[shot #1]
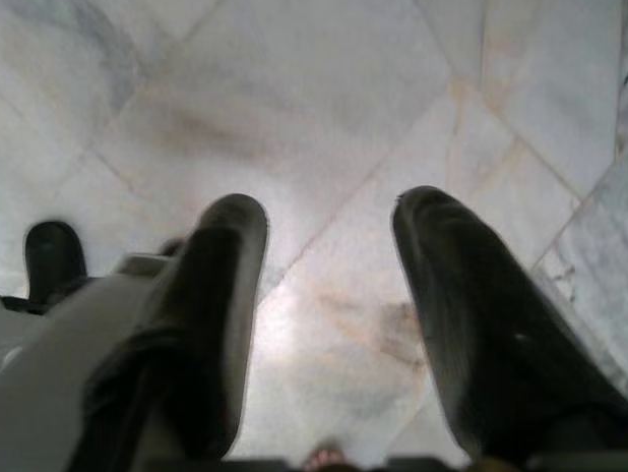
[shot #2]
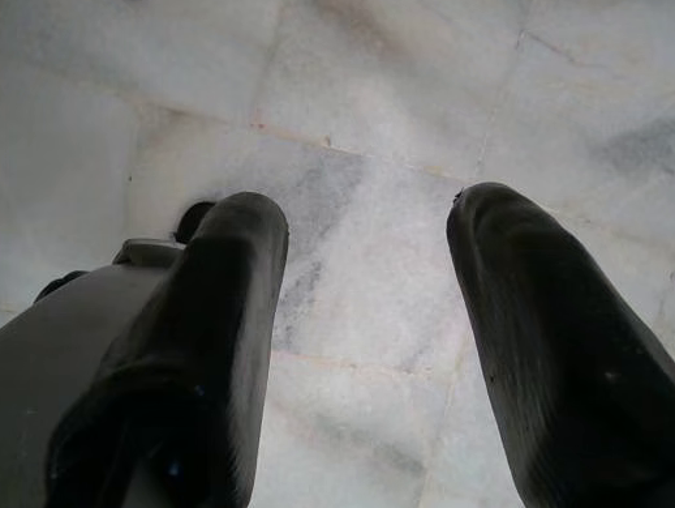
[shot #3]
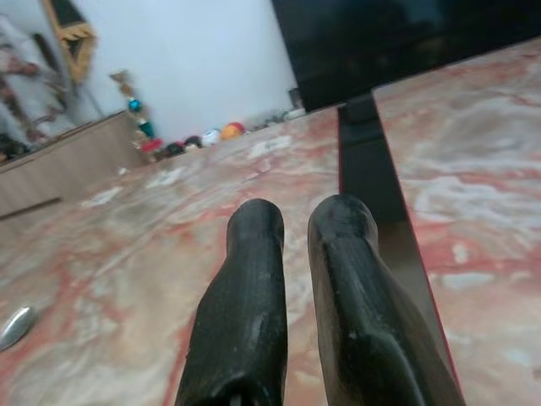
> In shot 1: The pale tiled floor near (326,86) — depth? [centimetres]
The pale tiled floor near (326,86) sits about 62.3 centimeters away.
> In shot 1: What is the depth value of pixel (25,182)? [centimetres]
57.2 centimeters or so.
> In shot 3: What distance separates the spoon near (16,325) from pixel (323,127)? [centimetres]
64.8 centimeters or so.
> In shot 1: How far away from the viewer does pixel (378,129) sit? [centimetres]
Approximately 64.2 centimeters.
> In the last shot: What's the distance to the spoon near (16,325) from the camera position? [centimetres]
It's roughly 43.1 centimeters from the lens.
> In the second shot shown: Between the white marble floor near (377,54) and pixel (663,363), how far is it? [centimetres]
My estimate is 60.3 centimeters.
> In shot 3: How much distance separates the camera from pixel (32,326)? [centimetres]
It's about 44.5 centimeters away.
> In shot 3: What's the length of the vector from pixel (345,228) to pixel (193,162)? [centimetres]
approx 87.0 centimeters
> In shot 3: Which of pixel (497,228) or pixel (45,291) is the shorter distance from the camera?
Pixel (497,228) is closer to the camera.
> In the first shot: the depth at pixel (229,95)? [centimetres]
About 60.0 centimeters.
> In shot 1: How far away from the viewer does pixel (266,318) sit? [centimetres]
I'd estimate 64.7 centimeters.
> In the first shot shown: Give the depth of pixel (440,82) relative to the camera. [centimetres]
Approximately 65.1 centimeters.
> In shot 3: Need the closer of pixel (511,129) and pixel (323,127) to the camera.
Pixel (511,129) is in front.
